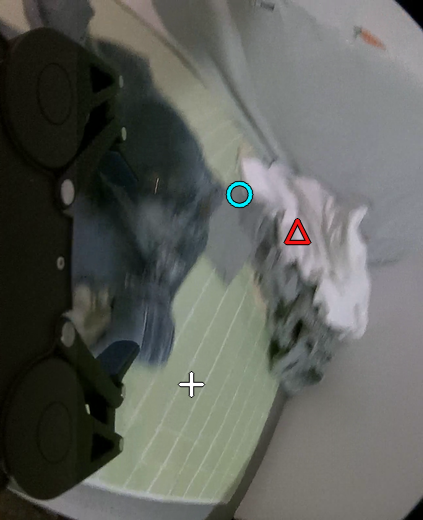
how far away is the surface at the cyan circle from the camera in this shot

It's 374 millimetres away.

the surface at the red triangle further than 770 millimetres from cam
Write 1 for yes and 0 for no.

0

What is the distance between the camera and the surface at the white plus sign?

About 256 millimetres from the camera.

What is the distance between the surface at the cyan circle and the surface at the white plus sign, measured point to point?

I'd say 287 millimetres.

